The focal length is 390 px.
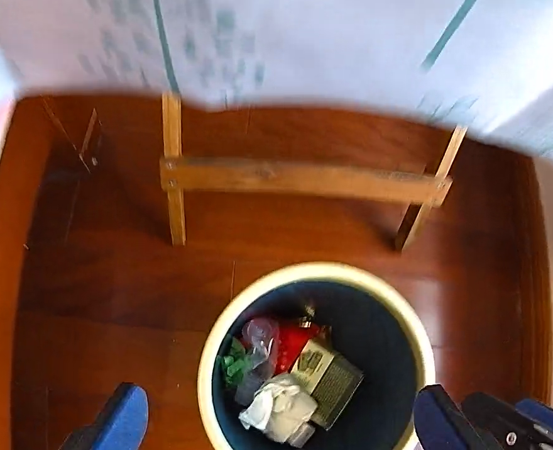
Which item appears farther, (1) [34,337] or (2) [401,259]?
(2) [401,259]

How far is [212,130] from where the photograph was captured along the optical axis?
758 mm

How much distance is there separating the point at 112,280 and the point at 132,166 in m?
0.219

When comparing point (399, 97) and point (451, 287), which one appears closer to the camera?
point (399, 97)

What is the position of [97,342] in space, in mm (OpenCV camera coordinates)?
(-307, 189, 580)

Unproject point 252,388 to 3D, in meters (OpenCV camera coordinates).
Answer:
(-0.029, 0.194, 0.429)

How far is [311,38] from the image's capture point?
0.122 metres

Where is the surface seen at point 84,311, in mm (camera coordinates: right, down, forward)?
(-333, 138, 594)

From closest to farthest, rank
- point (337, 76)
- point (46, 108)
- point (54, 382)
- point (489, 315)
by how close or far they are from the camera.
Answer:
1. point (337, 76)
2. point (46, 108)
3. point (54, 382)
4. point (489, 315)

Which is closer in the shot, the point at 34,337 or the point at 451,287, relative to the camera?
the point at 34,337

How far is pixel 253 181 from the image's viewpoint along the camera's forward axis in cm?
53.8

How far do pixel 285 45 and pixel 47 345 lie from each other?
0.648 metres

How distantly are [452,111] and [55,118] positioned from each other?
1.730ft

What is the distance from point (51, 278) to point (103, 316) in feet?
0.408

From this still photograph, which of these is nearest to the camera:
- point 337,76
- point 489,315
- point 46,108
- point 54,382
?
point 337,76

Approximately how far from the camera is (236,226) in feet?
2.247

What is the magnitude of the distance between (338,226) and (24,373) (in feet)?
2.097

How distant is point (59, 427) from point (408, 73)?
69.8 cm

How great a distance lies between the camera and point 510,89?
13.2cm

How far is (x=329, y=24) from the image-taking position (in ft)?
0.371

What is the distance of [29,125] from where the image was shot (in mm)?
395

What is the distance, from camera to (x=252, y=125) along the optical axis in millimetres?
778

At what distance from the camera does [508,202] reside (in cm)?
81.4
